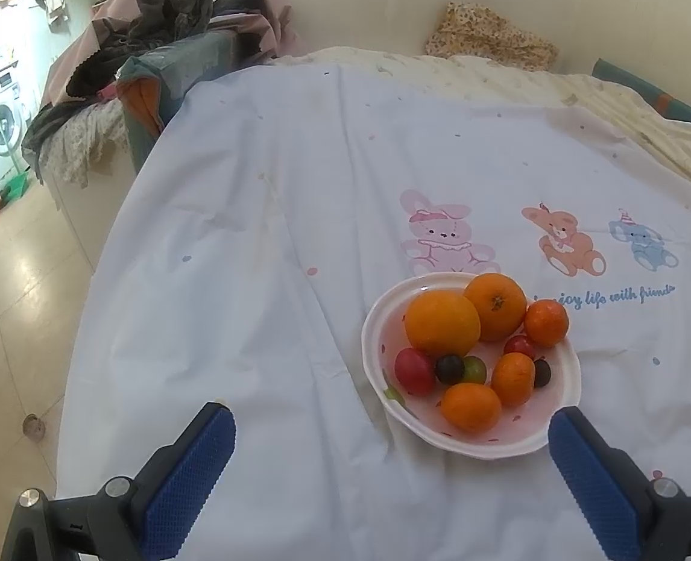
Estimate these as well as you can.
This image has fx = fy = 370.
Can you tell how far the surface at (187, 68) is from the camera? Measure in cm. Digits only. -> 43.1
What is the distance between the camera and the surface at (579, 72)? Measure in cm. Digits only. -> 131.5
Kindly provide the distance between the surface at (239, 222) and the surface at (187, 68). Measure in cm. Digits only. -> 25.9
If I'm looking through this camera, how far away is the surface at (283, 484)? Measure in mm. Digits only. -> 213
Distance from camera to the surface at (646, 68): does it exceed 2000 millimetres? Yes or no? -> no
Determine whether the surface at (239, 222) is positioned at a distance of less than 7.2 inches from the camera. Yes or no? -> no
